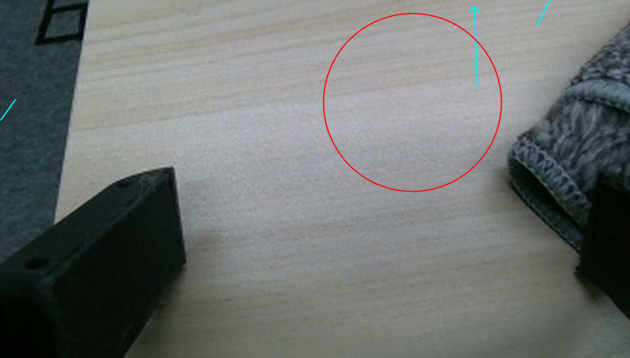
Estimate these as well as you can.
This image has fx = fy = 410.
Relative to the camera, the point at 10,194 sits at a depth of 83.3 cm.
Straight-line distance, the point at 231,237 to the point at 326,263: 2.4 cm.
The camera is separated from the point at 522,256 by 9.4 cm.
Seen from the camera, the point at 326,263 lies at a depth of 9.7 cm.
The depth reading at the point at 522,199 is 9.9 cm.
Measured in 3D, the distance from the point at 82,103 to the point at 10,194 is 87.9 cm.
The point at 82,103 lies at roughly 12.3 cm from the camera.
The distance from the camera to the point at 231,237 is 10.2 cm.
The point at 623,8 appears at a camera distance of 12.2 cm.
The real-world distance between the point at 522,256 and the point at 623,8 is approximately 9.2 cm.
